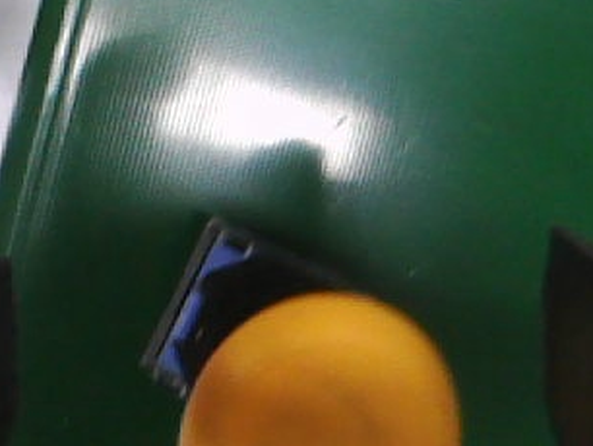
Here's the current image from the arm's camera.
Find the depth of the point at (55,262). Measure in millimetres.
194 mm or so.
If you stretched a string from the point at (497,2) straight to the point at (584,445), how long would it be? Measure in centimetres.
Close to 11.6 cm.
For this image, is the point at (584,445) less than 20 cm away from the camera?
yes
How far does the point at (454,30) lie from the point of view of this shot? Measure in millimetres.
Roughly 202 mm from the viewpoint.
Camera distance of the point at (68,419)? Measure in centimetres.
Maybe 20.0 cm.
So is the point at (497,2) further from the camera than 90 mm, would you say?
yes
